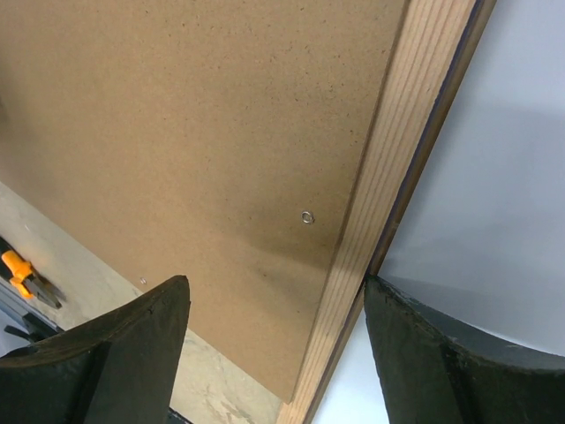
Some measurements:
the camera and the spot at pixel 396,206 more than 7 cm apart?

Yes

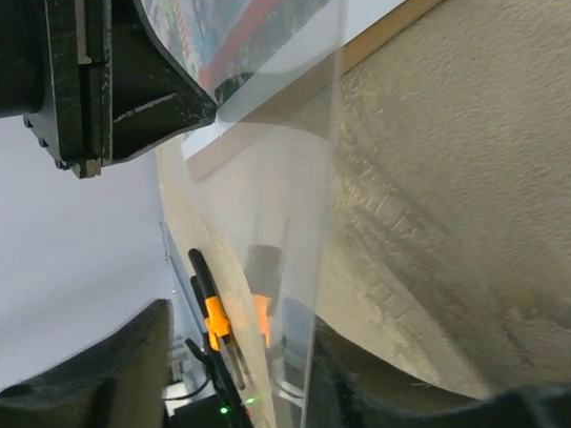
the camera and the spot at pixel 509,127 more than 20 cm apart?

No

